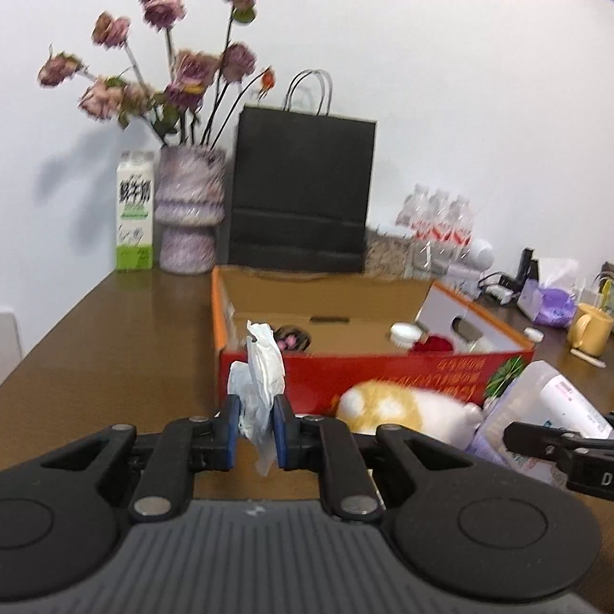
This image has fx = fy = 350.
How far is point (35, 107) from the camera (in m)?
0.599
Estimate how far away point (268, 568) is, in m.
0.043
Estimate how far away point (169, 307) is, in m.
0.505
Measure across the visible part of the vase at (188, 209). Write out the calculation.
Physical size ≈ 13.0 cm
Edges: (155, 208), (224, 211)
Size in the image = √((224 - 155)² + (211 - 208)²) = 69 px
